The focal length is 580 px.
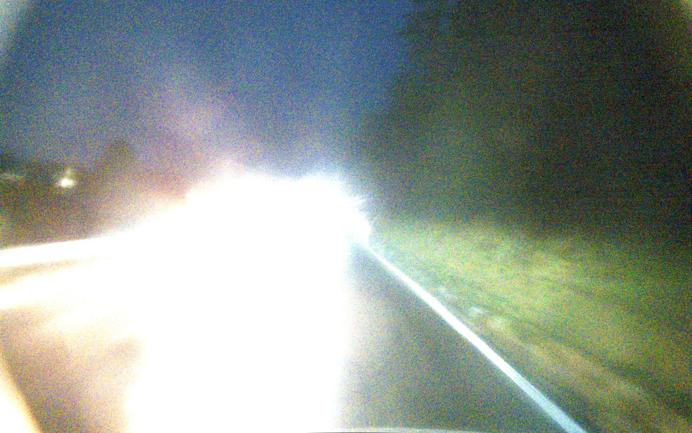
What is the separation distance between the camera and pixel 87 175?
16.7m

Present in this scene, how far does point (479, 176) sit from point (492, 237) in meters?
10.1

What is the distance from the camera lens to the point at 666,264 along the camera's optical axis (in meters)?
8.50

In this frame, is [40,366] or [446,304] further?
[446,304]

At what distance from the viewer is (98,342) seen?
22.7ft

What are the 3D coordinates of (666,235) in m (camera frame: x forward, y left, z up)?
(8.98, -4.85, -0.33)

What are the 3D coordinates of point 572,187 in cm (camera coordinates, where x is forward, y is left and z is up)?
(1603, -609, 66)

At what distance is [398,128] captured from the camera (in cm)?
6250

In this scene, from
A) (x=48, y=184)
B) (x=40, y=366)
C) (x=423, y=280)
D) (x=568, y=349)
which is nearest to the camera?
(x=40, y=366)

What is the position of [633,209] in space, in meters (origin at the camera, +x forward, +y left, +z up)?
(11.31, -5.47, 0.07)

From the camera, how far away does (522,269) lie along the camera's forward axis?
12.8 metres

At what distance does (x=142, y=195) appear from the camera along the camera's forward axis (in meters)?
19.9

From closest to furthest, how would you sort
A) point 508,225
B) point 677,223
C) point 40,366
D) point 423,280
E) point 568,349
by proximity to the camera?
1. point 40,366
2. point 568,349
3. point 677,223
4. point 423,280
5. point 508,225

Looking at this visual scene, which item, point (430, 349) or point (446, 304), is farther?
point (446, 304)

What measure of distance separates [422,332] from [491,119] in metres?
17.7

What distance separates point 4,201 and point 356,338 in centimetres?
955

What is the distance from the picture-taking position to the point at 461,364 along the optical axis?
6075mm

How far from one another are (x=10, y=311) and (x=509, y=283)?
898 centimetres

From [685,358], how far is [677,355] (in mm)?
124

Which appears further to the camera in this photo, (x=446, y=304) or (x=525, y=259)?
(x=525, y=259)

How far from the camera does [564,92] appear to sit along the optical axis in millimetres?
16002

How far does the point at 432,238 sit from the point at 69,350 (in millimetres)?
19428

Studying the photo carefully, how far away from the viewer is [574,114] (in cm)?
1545
